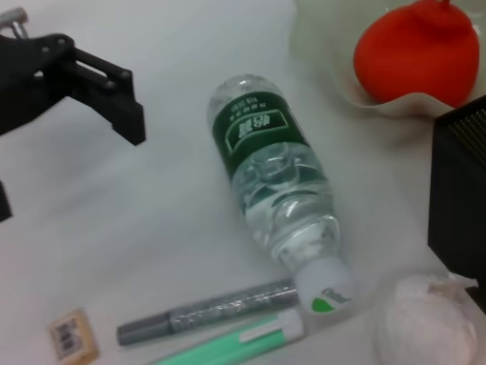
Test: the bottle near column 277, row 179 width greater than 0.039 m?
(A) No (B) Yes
B
